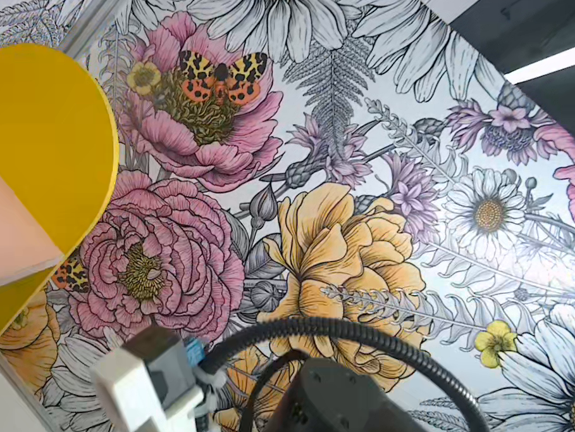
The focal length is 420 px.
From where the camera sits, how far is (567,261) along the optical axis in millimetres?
800

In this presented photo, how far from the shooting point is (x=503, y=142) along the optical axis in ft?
2.547

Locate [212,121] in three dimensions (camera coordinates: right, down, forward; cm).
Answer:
(-13.7, -15.9, 75.0)

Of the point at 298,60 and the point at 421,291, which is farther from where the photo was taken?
the point at 421,291

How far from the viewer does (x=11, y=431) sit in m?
0.642

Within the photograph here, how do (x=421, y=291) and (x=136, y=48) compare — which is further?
(x=421, y=291)

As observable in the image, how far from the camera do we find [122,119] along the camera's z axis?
0.741 metres

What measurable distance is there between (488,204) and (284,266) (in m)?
0.324

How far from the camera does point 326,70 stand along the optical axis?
750 millimetres

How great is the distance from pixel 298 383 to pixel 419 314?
0.577 metres

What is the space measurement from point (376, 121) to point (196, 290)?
0.410 m

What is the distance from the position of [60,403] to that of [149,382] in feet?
2.473

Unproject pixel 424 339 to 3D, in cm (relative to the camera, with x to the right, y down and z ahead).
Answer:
(20.5, 18.5, 80.7)

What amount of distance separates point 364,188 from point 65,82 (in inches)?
20.99

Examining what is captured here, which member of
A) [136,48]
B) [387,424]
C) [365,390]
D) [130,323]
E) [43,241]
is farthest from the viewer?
[130,323]

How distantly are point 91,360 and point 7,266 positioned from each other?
0.580 meters

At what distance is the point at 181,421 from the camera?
0.232 meters

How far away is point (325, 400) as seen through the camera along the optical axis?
0.258 metres

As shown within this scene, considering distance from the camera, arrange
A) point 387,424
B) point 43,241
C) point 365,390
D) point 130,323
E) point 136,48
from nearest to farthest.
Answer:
point 387,424
point 365,390
point 43,241
point 136,48
point 130,323

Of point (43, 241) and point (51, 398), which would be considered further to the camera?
point (51, 398)

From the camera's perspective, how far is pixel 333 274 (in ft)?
2.588

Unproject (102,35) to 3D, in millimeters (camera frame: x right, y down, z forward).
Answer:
(-342, -316, 721)

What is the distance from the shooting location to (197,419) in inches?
9.73
